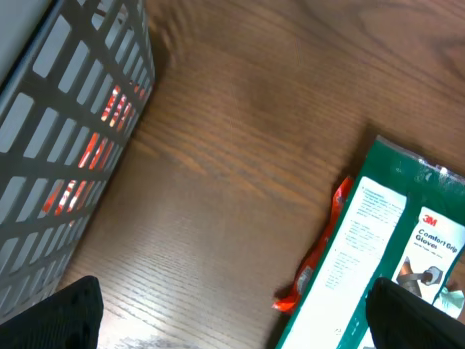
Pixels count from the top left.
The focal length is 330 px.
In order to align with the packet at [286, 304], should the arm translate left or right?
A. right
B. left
A
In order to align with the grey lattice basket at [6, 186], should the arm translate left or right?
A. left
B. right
A
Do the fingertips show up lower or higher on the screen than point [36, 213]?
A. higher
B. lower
B
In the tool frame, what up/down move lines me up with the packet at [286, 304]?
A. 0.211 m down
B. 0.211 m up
A
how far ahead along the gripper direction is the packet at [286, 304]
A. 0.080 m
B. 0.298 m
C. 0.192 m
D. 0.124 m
C
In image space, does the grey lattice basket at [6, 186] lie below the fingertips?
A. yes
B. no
B
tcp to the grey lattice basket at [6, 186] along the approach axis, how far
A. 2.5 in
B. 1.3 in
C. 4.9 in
A
